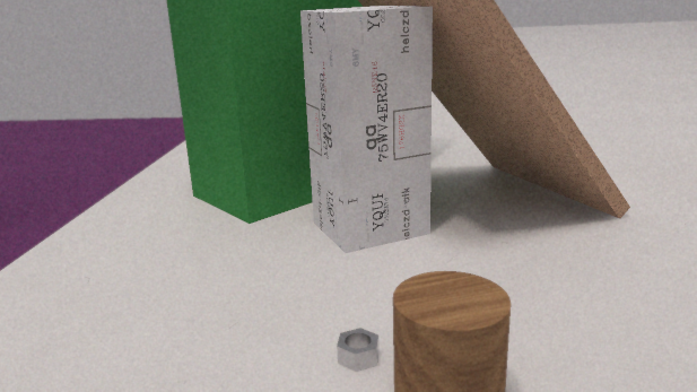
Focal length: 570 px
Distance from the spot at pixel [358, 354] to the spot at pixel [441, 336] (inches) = 1.6 in
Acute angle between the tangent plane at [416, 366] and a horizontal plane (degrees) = 90°
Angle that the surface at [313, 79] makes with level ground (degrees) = 90°
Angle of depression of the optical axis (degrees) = 20°
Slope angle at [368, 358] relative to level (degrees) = 90°
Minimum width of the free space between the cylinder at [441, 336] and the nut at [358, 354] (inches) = 0.3 in
